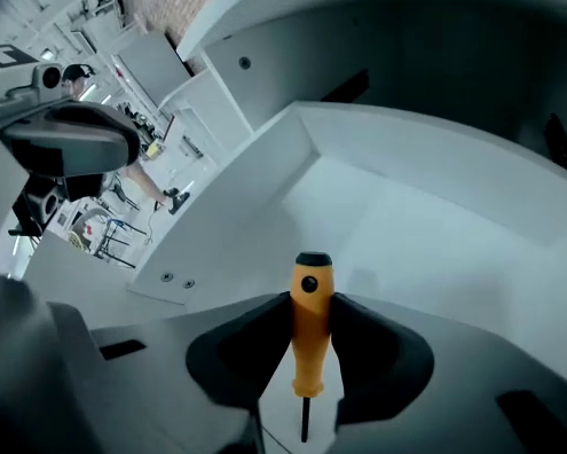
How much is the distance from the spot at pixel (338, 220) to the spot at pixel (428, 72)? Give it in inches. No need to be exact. 19
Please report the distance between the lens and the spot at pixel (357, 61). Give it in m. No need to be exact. 0.23
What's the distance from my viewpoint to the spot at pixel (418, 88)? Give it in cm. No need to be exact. 30
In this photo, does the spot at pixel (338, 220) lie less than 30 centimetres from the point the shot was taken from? Yep
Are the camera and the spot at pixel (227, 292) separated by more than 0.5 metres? Nope
